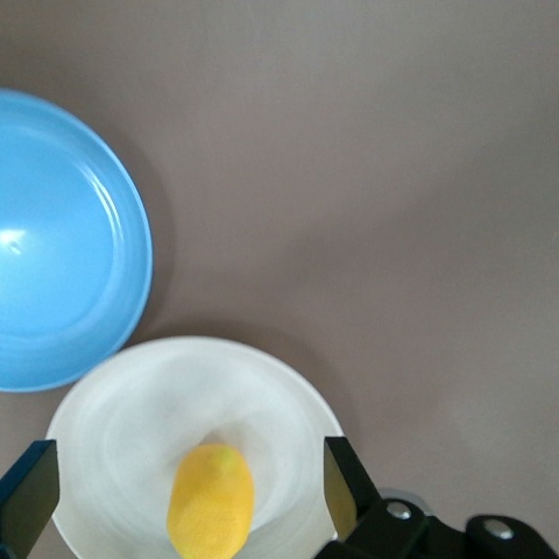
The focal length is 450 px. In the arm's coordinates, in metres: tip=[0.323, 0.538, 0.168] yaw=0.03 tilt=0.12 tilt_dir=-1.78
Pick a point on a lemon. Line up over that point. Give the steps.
Lemon: at (211, 507)
Where the gripper would land: (209, 313)
Offset right in the image ≈ 0.002 m
Offset up in the image ≈ -0.106 m
Image right, in the arm's axes = (cos(yaw), sin(yaw)) = (cos(0.03), sin(0.03)) = (1.000, 0.030)
Image up, in the arm's axes = (-sin(yaw), cos(yaw)) = (-0.030, 1.000)
Move = offset right × image right + offset up × image up = 0.002 × (1.000, 0.030) + (-0.106) × (-0.030, 1.000) = (0.005, -0.106) m
Target = tip + move = (0.323, 0.538) + (0.005, -0.106) = (0.328, 0.432) m
Distance to move = √(0.005² + (-0.106)²) = 0.106 m
Lined up before the move (within 0.02 m)? 0.106 ≥ 0.02, so no
